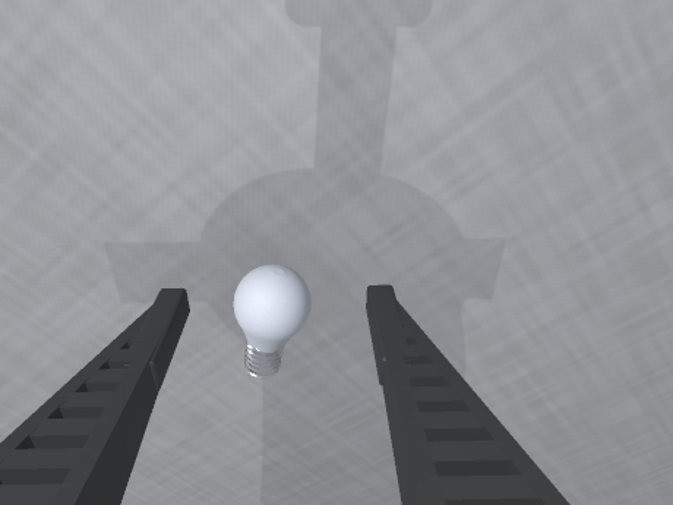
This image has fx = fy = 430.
Let me know the depth of the bulb at (269, 315).
A: 36.2 cm B: 20.4 cm C: 11.5 cm
C: 11.5 cm
From this vantage point, how far off is point (588, 293)?
A: 14.5 cm B: 27.8 cm
A: 14.5 cm
Point (464, 373) or point (147, 101): which one is farther away from the camera?
A: point (147, 101) B: point (464, 373)
B: point (464, 373)
Distance of the bulb at (269, 315) relative to point (309, 144)?
A: 2.2 cm B: 4.7 cm C: 1.0 cm D: 10.1 cm
B: 4.7 cm
When you look at this photo, can you tell me which of the two, point (62, 163) or point (202, 400), is positioned farther away from the camera that took it?
A: point (202, 400) B: point (62, 163)
A: point (202, 400)
